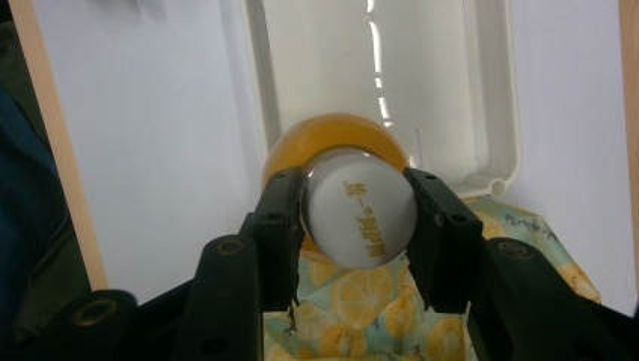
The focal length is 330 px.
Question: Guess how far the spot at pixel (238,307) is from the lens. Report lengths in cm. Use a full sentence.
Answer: Relative to the camera, the spot at pixel (238,307) sits at a depth of 5.5 cm.

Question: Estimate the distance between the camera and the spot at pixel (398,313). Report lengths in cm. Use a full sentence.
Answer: The z-distance from the camera to the spot at pixel (398,313) is 30.2 cm.

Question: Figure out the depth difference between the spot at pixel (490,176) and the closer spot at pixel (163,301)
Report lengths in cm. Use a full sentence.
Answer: From the camera, the spot at pixel (490,176) is more distant than the spot at pixel (163,301) by 21.3 cm.

